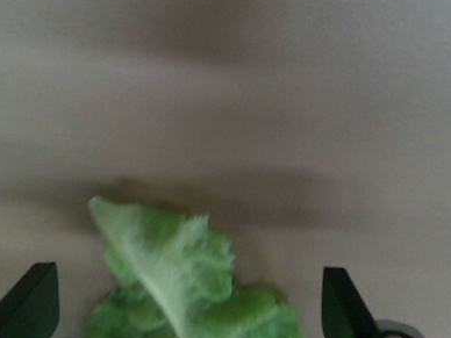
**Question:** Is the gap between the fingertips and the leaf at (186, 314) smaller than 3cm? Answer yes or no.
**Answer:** No.

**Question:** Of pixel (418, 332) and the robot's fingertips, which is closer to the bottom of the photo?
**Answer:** Pixel (418, 332).

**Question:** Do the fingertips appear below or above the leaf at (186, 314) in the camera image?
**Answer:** Above.

